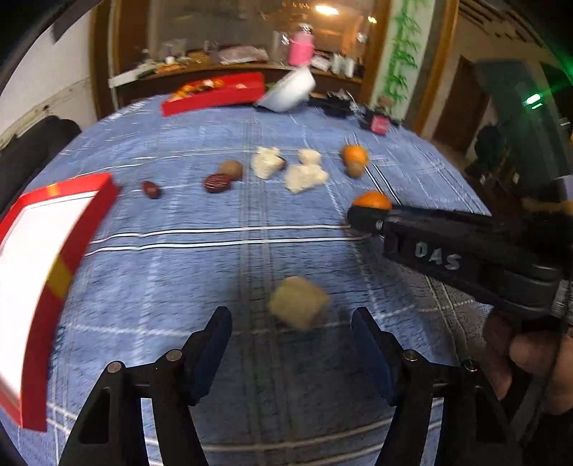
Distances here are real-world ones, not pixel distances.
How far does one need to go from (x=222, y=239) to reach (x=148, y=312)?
0.08 m

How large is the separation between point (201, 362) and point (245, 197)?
6.32 inches

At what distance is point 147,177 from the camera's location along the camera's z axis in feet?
0.69

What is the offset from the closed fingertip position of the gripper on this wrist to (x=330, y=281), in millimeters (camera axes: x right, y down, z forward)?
(30, -15, 22)

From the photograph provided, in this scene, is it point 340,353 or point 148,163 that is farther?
point 148,163

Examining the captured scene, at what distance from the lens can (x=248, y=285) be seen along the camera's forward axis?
144mm

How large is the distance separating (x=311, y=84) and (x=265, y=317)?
1.394 feet

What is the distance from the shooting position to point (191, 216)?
178 mm

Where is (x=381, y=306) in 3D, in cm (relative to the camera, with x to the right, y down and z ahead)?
(6.6, 3.7, 14.3)

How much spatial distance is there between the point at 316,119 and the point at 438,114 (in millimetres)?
4060

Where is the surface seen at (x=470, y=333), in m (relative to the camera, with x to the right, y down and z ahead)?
(0.155, 0.067, 0.130)

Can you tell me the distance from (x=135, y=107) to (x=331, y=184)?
2.043 ft

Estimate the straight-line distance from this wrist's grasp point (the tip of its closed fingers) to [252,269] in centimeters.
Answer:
4.1

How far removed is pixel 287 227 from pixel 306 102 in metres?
0.45

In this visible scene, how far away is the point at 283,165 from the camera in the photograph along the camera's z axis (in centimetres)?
23.5

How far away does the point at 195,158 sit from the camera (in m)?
0.24

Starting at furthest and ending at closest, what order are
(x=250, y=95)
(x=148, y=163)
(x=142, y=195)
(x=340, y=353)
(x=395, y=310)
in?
(x=250, y=95) > (x=148, y=163) > (x=142, y=195) > (x=395, y=310) > (x=340, y=353)

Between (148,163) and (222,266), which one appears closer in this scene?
(222,266)

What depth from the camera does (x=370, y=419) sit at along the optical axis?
0.09 meters

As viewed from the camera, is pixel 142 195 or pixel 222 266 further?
pixel 142 195

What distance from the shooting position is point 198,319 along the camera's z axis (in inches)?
4.90

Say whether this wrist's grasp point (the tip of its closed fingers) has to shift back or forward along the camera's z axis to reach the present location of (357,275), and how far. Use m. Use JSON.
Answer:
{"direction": "forward", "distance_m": 0.027}

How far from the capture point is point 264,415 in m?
0.09

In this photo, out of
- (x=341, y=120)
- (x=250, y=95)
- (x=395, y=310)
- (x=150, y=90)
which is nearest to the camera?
(x=395, y=310)

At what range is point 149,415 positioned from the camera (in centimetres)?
8.0

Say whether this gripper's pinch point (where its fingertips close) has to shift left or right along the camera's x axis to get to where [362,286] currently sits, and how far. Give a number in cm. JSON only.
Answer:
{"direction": "right", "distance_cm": 5.4}

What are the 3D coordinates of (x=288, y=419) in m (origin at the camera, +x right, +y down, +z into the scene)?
(0.000, 0.088, 0.094)
